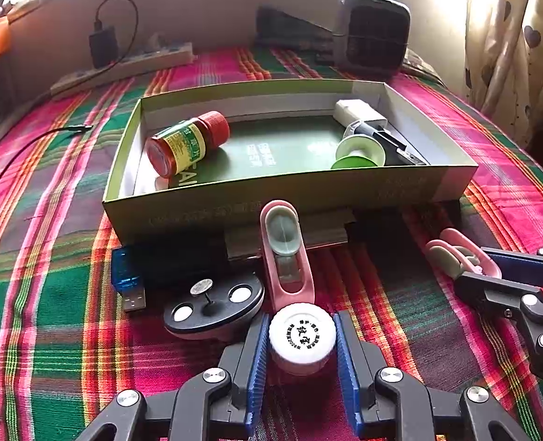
* **depth at the spot at x=341, y=260:** 15.3 cm
* **the spot at x=413, y=256 / the spot at x=341, y=260 distance:** 4.6 cm
* **Distance (the spot at x=367, y=64, the spot at x=371, y=168):** 31.9 cm
* **closest to lens, the spot at x=205, y=345 or the spot at x=371, y=168:** the spot at x=205, y=345
* **estimated 3D distance, the spot at x=205, y=345 to the spot at x=204, y=397:** 5.5 cm
* **the spot at x=413, y=256 distance from lens:** 15.6 cm
* **foreground pick, the spot at x=367, y=64 vs the spot at x=69, y=290:** the spot at x=69, y=290
